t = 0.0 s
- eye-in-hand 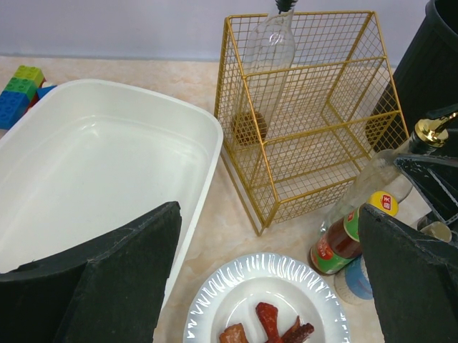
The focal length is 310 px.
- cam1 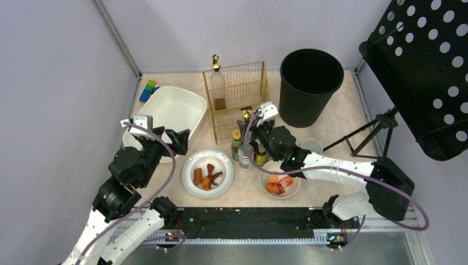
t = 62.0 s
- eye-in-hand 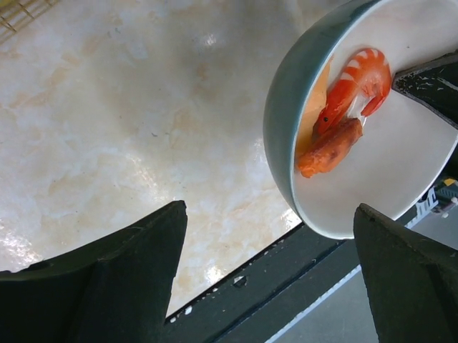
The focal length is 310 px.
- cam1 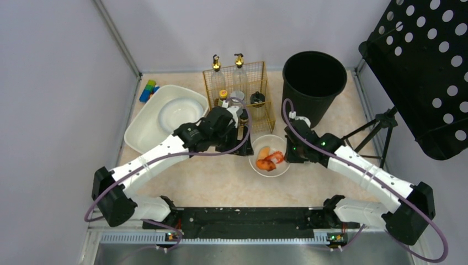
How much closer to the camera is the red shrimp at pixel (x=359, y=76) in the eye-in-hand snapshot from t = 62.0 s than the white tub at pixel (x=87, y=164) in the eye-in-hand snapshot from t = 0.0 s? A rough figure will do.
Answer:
274 mm
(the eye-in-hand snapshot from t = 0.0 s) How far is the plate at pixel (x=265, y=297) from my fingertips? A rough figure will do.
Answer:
321 mm
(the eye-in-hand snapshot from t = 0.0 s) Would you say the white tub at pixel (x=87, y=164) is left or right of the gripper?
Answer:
left
